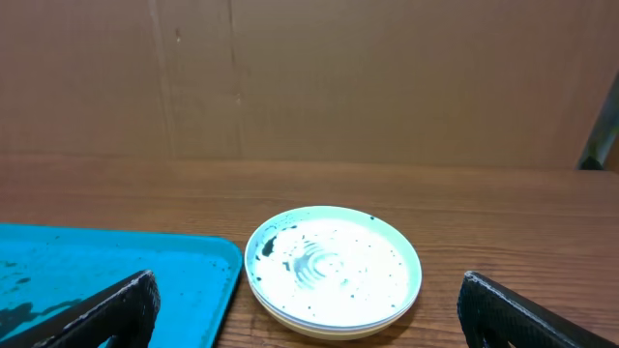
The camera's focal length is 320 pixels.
**Tell me the sideways offset of the speckled plate seen at (334,266) relative to the end effector. [cm]**
right 2.9 cm

**Approach-axis distance from fingertips to the speckled plate seen at (334,266), please. [cm]**
19.9 cm

